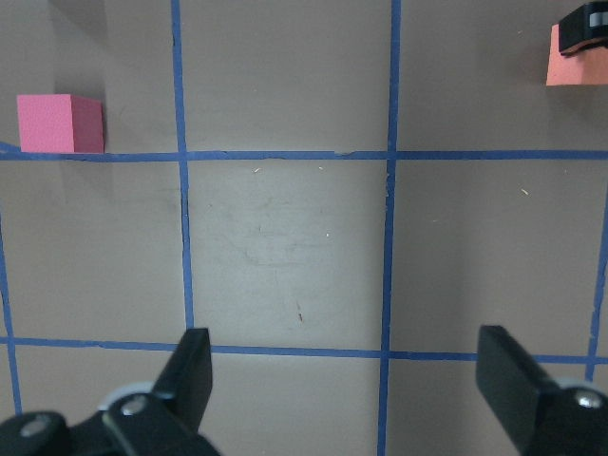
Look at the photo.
Measured left/right from the fingertips, the orange block @ (583, 68) sits 0.240 m to the right.
In the plane normal to the approach direction, the tool must move to align with the pinkish-red block @ (58, 123) by 0.283 m to the left and 0.081 m up.
Measured in the wrist cam image, the orange block @ (583, 68)'s vertical distance from the end effector's aim line is 0.131 m up.
